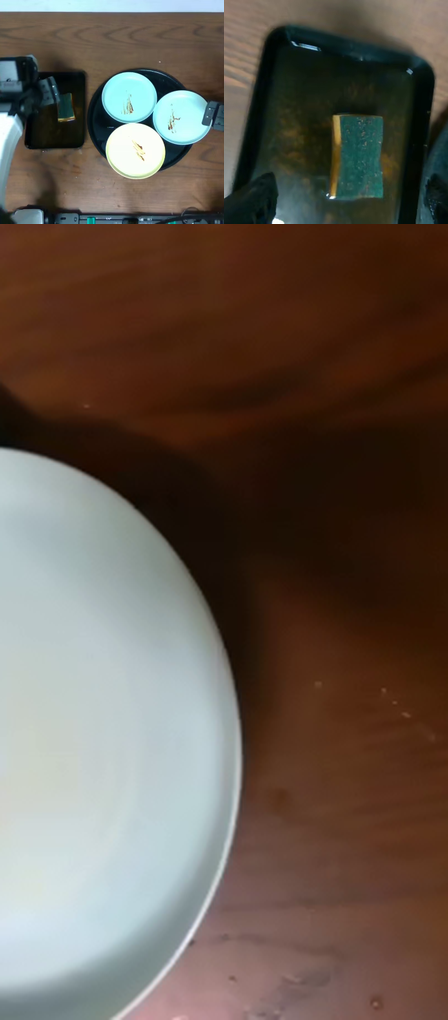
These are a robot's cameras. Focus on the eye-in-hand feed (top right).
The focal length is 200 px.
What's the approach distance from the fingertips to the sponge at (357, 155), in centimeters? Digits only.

10.2

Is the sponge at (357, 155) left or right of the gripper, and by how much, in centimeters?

right by 0.6

